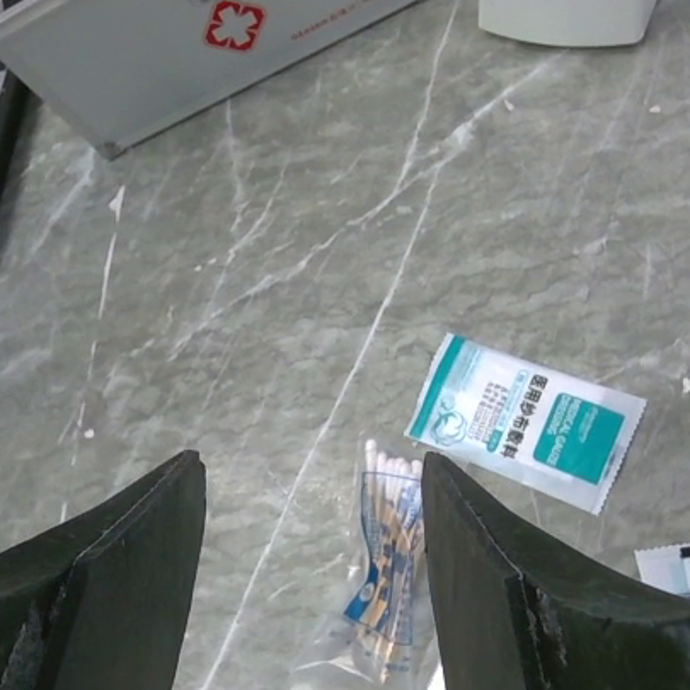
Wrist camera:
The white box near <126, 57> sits 35.2 cm from the gripper's fingertips.
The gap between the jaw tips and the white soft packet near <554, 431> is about 20.1 cm.
